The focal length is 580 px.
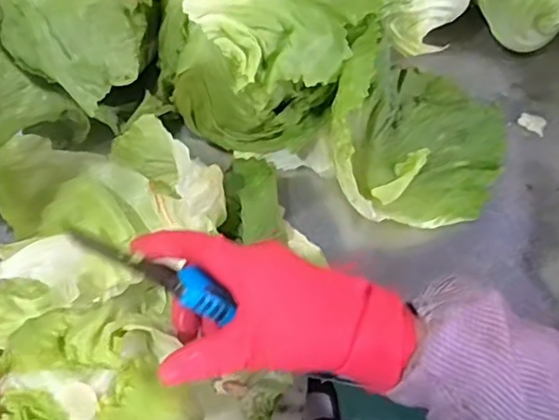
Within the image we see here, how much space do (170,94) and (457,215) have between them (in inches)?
11.59

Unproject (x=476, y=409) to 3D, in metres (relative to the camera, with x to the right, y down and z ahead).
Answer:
(0.098, 0.100, 0.306)

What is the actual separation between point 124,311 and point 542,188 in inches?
17.77

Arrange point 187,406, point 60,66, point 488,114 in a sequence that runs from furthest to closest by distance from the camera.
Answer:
point 488,114
point 60,66
point 187,406

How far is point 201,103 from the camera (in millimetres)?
542

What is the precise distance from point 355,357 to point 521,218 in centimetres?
36.0

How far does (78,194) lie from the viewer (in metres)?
0.514

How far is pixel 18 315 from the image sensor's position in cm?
51.3

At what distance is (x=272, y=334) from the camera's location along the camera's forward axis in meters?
0.302

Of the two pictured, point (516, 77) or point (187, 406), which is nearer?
point (187, 406)

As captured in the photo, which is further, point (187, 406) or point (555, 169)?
point (555, 169)

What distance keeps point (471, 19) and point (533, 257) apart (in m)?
0.251

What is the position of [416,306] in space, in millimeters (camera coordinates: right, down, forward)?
(74, 53, 330)

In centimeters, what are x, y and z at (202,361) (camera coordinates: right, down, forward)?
(-4.0, 7.7, 29.5)

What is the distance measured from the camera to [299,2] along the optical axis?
498 millimetres

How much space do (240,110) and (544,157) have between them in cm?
31.8

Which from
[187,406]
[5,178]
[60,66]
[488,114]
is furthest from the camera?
[488,114]

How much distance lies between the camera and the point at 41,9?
45.6 cm

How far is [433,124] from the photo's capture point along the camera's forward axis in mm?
611

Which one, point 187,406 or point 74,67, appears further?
point 74,67

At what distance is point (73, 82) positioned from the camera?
1.574 feet

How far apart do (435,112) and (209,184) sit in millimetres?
263

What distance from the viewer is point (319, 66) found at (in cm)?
50.7
